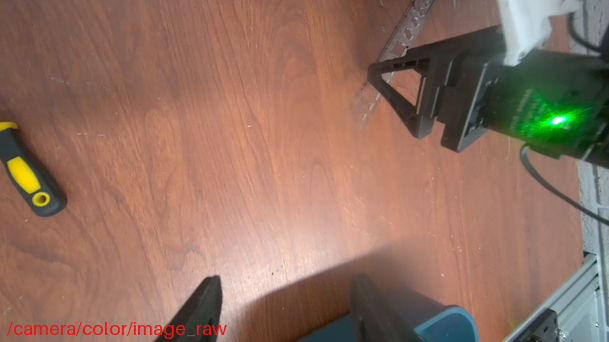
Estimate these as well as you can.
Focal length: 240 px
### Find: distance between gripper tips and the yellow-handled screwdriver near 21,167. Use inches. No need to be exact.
7 in

